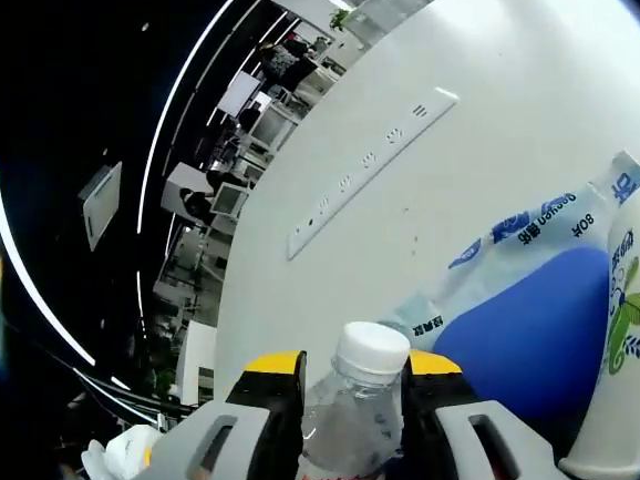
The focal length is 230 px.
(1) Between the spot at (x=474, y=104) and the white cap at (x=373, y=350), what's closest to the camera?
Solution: the white cap at (x=373, y=350)
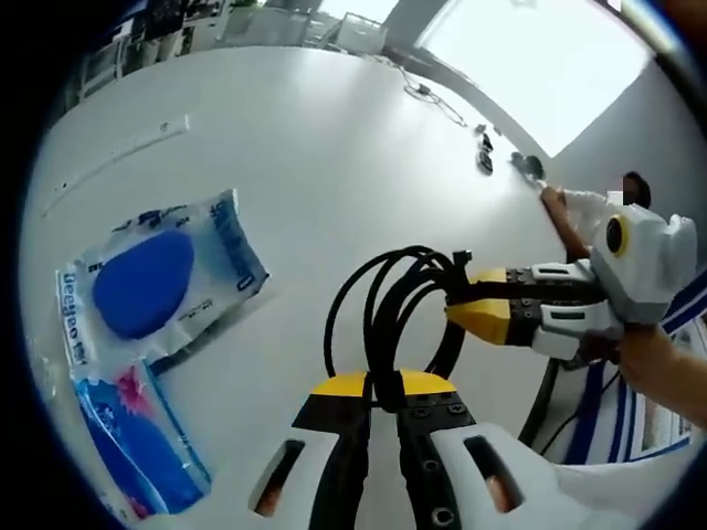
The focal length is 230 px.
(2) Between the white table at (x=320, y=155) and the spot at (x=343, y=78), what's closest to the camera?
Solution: the white table at (x=320, y=155)
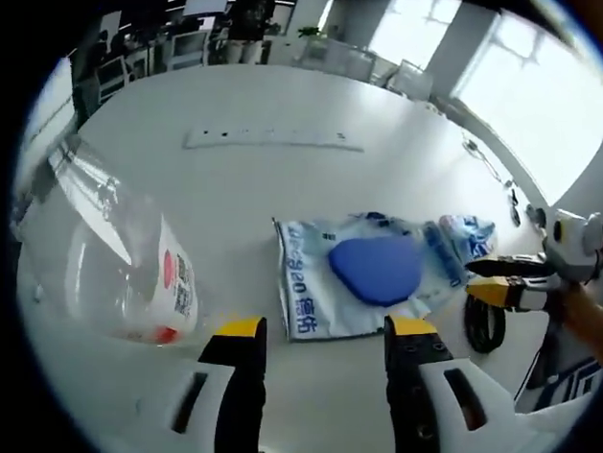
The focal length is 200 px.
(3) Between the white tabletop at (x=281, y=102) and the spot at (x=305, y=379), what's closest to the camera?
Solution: the spot at (x=305, y=379)
